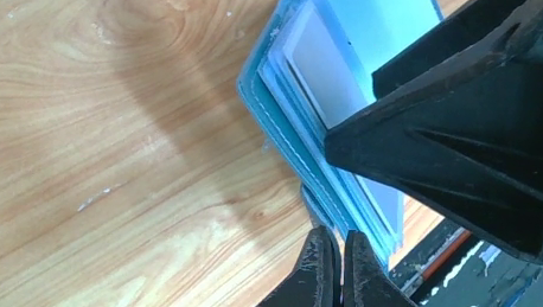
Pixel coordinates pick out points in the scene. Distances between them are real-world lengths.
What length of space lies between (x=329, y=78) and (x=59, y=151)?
0.10 m

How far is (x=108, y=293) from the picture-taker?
0.20 m

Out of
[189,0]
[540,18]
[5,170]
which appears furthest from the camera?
[189,0]

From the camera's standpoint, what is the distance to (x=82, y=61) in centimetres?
18.4

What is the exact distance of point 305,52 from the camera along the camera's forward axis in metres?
0.19

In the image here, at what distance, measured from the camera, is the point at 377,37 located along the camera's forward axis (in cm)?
23.4

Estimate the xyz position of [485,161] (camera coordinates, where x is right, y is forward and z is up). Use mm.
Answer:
(61, 139, -2)

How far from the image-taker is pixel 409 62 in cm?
19.0

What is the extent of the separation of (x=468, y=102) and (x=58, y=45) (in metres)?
0.13

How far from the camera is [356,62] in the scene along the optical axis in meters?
0.23

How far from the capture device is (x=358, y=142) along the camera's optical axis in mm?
164

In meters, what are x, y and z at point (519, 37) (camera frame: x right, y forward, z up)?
(0.056, 0.110, 0.026)

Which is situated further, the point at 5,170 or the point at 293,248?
the point at 293,248

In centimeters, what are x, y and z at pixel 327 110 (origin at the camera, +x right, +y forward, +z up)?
(2.1, 18.9, 1.6)

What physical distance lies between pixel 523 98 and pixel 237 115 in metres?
0.12

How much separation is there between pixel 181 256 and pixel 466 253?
186 mm

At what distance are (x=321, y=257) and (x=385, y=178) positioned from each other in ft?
0.19

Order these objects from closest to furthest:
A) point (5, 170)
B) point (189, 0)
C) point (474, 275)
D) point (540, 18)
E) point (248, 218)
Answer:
point (540, 18) → point (5, 170) → point (189, 0) → point (248, 218) → point (474, 275)

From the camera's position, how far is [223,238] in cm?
21.7

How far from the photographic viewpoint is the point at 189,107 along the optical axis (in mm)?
204

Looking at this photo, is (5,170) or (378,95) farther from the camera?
(378,95)

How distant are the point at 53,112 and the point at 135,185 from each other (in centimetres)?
3.7

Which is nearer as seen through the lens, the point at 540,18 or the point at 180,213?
the point at 540,18
